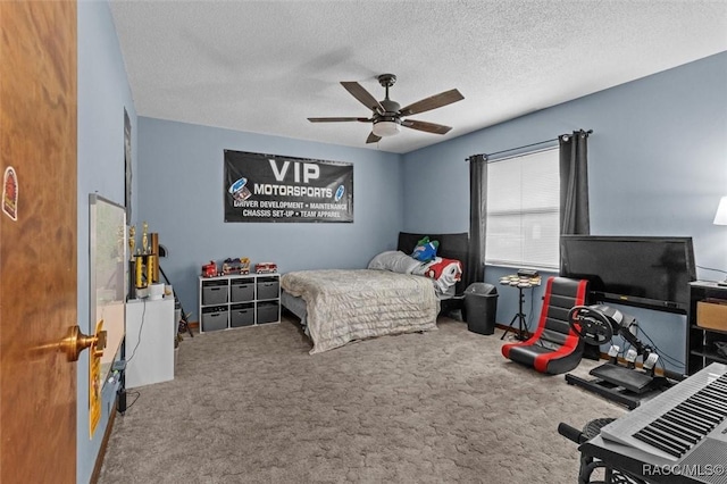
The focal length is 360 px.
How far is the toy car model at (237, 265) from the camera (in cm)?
482.8
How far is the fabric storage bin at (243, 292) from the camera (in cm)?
468.4
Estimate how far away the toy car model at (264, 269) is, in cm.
499.6
